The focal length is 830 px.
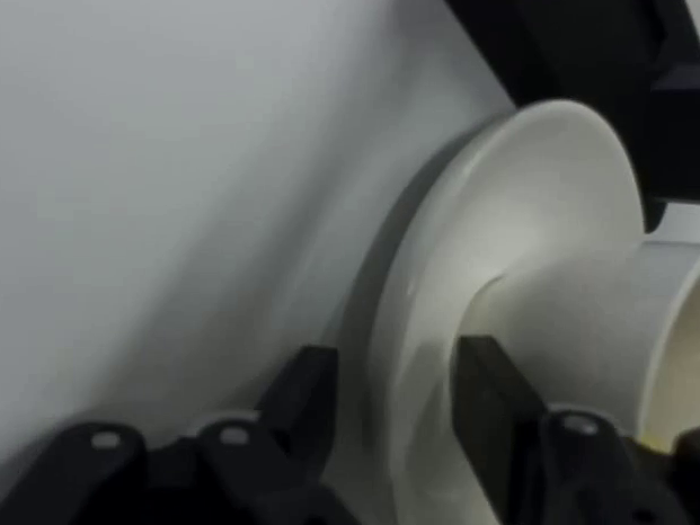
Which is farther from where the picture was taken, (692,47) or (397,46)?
(692,47)

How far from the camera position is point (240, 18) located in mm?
142

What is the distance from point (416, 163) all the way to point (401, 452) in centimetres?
6.3

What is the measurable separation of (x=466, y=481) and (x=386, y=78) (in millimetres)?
95

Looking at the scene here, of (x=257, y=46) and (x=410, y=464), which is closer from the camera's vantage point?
(x=257, y=46)

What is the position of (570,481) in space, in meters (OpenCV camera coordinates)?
(0.028, 0.028, 0.111)

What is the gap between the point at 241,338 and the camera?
15.4 centimetres

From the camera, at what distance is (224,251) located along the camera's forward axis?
14.8 cm

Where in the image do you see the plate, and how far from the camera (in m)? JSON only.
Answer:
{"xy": [552, 171], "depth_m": 0.210}

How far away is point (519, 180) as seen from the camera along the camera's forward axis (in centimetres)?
20.3

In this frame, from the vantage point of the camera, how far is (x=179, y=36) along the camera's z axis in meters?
0.133

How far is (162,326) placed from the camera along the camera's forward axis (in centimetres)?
13.9

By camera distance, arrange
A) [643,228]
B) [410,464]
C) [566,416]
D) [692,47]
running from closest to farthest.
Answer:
[566,416] → [410,464] → [643,228] → [692,47]

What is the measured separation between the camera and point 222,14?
139 millimetres

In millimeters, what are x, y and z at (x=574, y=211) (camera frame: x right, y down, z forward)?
(56, -13, 219)

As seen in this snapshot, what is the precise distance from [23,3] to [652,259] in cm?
13.6

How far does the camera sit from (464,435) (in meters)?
0.167

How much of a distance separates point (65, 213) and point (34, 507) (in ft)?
0.144
